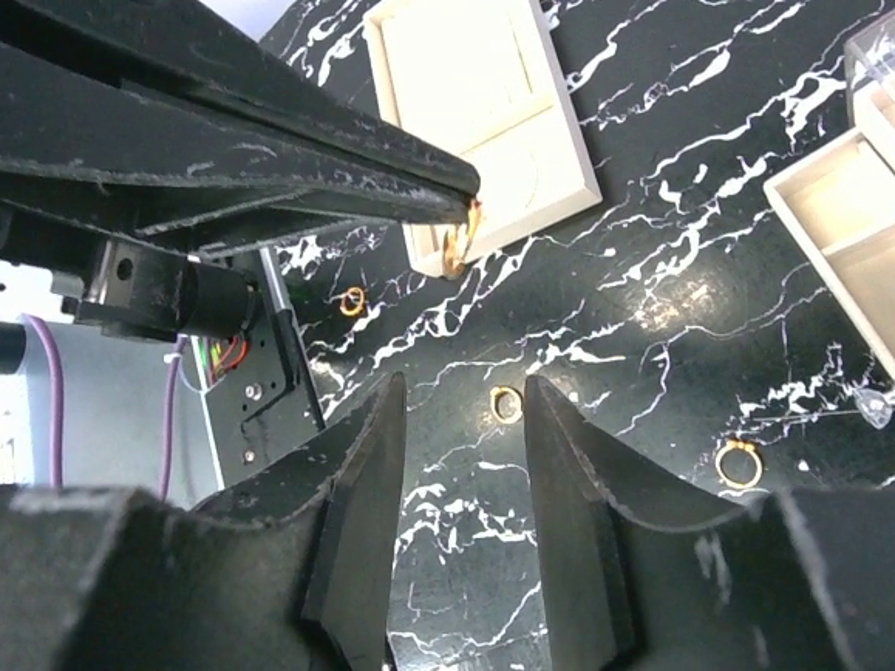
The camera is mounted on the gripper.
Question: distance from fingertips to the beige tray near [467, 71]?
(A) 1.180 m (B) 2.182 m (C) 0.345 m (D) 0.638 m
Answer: (C)

